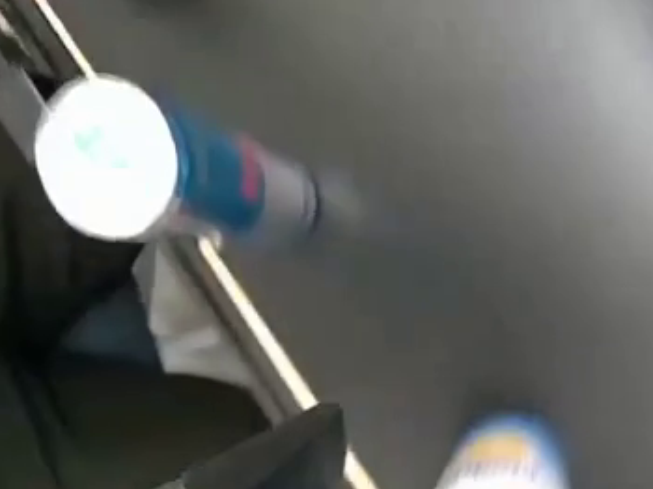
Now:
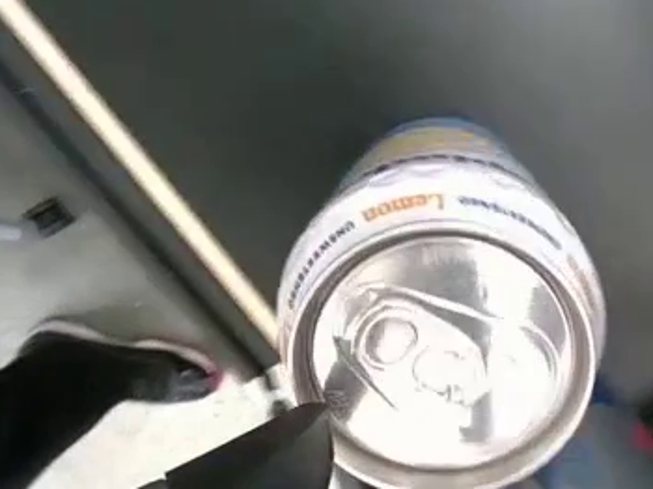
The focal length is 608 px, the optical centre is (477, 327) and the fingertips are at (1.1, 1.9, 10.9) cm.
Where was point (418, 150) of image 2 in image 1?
[492, 462]
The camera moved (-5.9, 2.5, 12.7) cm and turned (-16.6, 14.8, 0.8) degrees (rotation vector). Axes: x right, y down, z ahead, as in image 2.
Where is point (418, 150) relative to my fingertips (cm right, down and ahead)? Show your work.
In image 1: (492, 462)
Lens distortion: small
With the camera's turn undone = (492, 462) rotated by (16.6, -14.8, -0.8) degrees = (333, 285)
Parallax in y = 285 - 150 = 135 px
Pixels from centre = 285 - 327 = -42 px
Depth = (focal length * move down - pixels from centre * move ahead) / parallax = (608 * 2.5 - (-42) * 12.7) / 135 = (1520 - (-533.4)) / 135 = 2053.4 / 135 = 15.2 cm
Right of the camera = (x - centre x) * depth / focal length = (418 - 477) * 15.2 / 608 = -1.5 cm
Down from the camera = (y - centre y) * depth / focal length = (150 - 327) * 15.2 / 608 = -4.4 cm
Offset = (right, down, depth) - fingertips = (-1.5, -4.4, 15.2) - (1.1, 1.9, 10.9) = (-2.6, -6.3, 4.3) cm
If I closed now, would that point be between the fingertips? no
